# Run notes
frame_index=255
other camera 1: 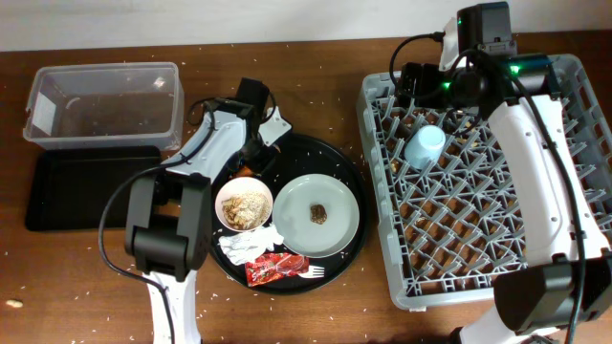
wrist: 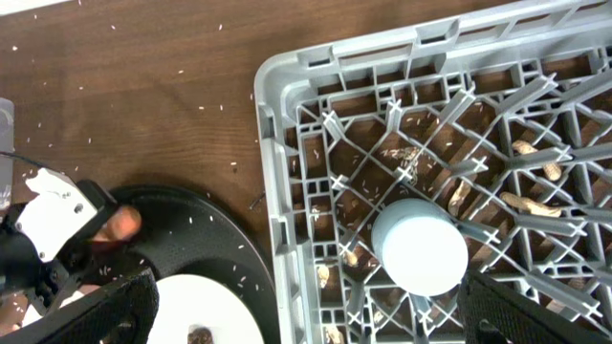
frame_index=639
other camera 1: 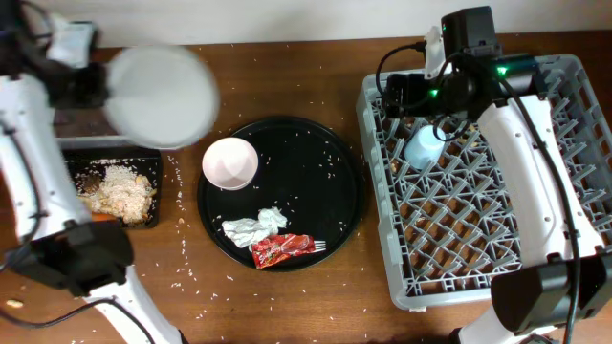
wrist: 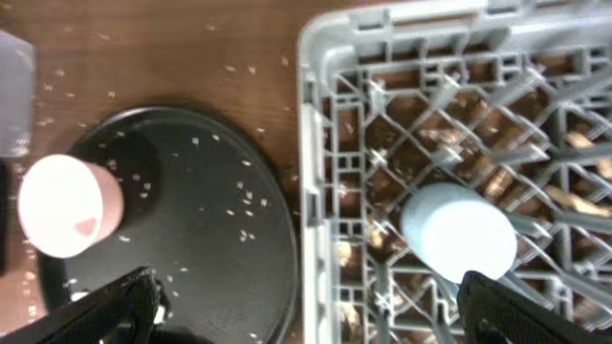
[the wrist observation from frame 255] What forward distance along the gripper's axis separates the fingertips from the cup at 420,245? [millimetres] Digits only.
103

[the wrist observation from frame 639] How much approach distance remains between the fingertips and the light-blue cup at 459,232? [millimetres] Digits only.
97

